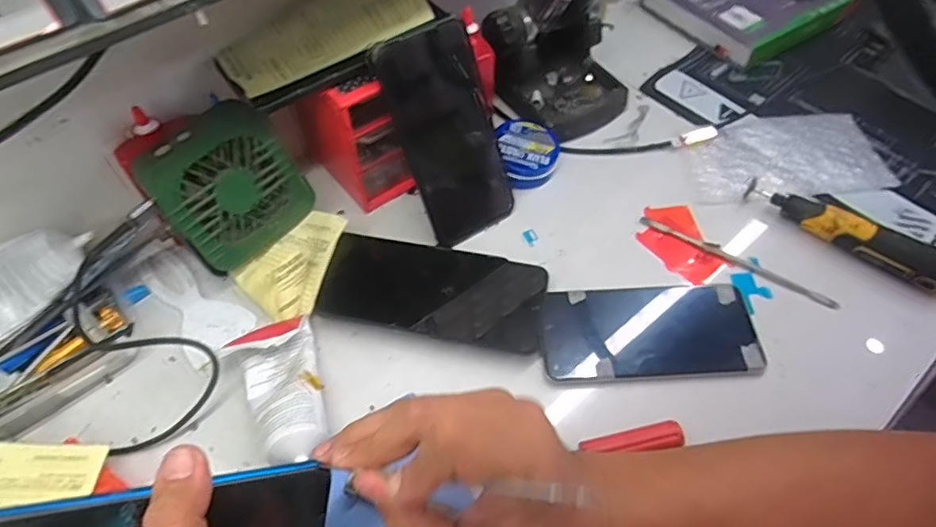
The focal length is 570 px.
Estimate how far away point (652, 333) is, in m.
0.417
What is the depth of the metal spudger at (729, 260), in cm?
46.6
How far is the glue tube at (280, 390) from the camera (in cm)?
38.5
